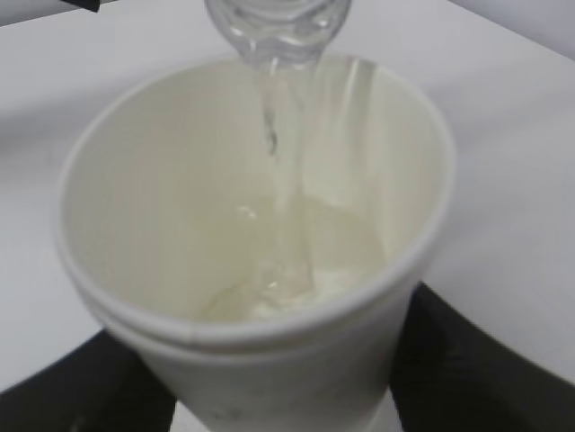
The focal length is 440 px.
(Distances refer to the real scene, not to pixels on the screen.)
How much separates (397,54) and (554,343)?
291 mm

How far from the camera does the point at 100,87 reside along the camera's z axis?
0.408 meters

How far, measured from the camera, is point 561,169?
282mm

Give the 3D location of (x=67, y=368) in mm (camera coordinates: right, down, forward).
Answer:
(-36, 28, 73)

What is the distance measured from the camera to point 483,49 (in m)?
0.405

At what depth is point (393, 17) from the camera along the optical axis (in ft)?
1.548

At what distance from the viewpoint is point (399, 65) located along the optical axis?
396 millimetres

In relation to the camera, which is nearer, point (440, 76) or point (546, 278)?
point (546, 278)

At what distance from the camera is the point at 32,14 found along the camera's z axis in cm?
57.2

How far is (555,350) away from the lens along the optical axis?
19.8 cm

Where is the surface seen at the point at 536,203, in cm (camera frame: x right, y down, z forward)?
(14.6, 0.2, 26.3)

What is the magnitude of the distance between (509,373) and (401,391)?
36 mm

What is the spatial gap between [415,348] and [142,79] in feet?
1.274

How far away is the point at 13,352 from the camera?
0.218 metres

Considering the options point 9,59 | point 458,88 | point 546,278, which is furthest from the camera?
point 9,59

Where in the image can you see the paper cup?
(251,269)

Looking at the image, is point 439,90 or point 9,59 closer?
point 439,90

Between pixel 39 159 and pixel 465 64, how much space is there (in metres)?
0.357
